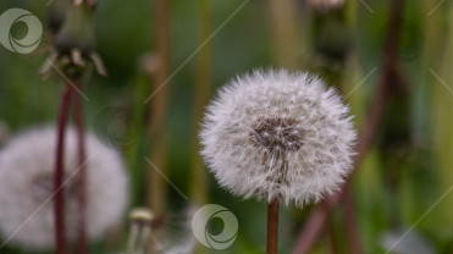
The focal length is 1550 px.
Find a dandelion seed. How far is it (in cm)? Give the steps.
Pixel: (279, 137)
Opposite edges: (203, 126), (353, 148)
Size in pixels = sqrt((353 - 203)^2 + (148 - 126)^2) = 152 px
Real size: about 4.3 cm
Distance = focal length * real size / size in pixels = 1550 * 4.3 / 152 = 43.8 cm
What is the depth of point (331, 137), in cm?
44.0
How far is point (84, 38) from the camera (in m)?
0.480
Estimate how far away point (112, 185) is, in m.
0.559
